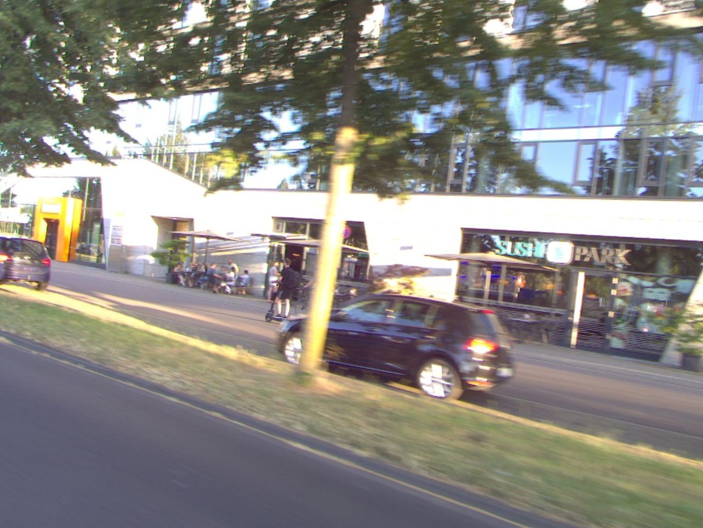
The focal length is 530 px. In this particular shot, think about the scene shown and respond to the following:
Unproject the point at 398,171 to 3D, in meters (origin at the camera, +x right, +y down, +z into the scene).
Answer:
(0.69, -1.26, 7.61)

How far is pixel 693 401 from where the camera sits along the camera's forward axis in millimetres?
9885

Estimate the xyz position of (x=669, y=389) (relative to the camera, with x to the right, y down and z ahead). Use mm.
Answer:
(7121, 2677, 11292)

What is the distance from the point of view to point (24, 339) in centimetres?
834

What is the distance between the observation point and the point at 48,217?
37.1 metres

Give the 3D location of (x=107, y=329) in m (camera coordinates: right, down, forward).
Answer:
(-4.42, 1.16, 9.90)

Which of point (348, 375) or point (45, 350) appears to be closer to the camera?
point (45, 350)

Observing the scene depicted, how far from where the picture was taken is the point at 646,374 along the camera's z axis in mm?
13056

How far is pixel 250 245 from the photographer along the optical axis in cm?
2629

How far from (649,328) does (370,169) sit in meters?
12.3

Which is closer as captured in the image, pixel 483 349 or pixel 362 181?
pixel 483 349

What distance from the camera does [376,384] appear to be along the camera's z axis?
28.2ft

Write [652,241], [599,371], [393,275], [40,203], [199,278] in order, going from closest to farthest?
[599,371]
[652,241]
[393,275]
[199,278]
[40,203]

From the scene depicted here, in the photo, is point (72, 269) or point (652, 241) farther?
point (72, 269)

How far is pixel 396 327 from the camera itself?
8.04 m

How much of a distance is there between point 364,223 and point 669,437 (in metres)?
16.6

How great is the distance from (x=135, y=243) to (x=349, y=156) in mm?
28077

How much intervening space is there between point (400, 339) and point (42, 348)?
518 centimetres

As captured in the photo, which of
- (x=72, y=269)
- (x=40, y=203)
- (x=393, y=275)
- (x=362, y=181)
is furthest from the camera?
(x=40, y=203)

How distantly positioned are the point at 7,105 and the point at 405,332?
9.34 m

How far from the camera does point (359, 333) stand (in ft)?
27.2

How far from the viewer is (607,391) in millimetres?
10317

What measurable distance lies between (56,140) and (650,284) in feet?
53.9
